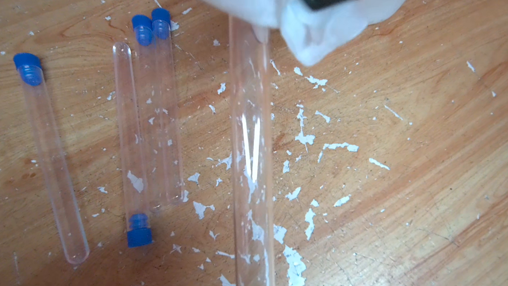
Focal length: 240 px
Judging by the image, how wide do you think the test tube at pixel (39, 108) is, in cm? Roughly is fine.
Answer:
2 cm
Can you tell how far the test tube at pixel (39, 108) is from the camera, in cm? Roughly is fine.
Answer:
19 cm
